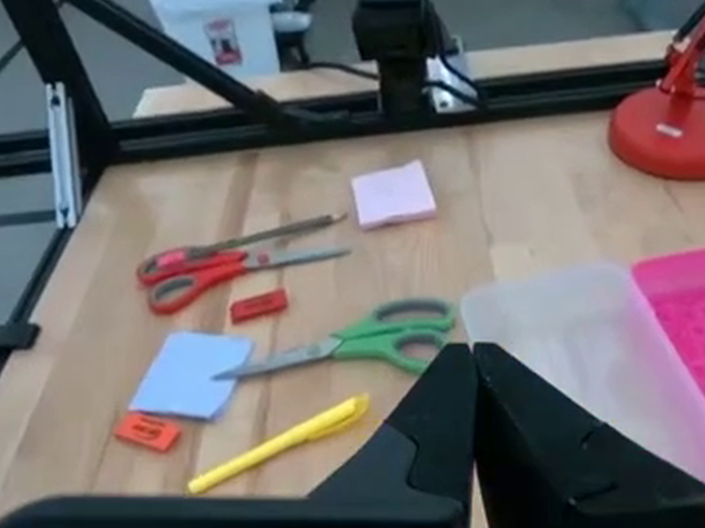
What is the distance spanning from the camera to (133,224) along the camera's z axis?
0.666 metres

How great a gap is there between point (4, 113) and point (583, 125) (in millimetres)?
2710

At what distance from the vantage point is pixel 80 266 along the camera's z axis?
2.053ft

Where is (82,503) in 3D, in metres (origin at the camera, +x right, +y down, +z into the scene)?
(-0.015, 0.014, 0.037)

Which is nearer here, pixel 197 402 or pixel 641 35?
pixel 197 402

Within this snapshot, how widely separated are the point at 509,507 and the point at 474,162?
603mm

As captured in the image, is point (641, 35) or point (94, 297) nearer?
point (94, 297)

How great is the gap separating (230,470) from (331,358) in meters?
0.112

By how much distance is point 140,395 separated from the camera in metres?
0.496

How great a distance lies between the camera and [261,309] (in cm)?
54.0

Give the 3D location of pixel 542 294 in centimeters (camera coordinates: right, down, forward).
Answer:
(15.2, 2.4, 49.0)

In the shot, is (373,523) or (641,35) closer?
(373,523)

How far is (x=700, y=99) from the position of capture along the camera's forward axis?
2.061 feet

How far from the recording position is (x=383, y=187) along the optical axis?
2.070 ft

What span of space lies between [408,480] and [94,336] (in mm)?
544

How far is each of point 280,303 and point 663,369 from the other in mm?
304

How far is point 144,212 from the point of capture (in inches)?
26.66

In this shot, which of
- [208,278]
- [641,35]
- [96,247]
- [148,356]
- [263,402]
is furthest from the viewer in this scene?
[641,35]

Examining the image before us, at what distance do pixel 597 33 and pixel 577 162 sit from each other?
221.1cm

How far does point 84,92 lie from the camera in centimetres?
69.7

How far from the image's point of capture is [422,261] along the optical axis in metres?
0.560

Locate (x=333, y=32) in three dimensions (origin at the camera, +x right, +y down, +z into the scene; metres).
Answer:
(-0.081, -1.040, 2.819)

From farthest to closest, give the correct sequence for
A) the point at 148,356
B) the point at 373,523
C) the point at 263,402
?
the point at 148,356 > the point at 263,402 > the point at 373,523
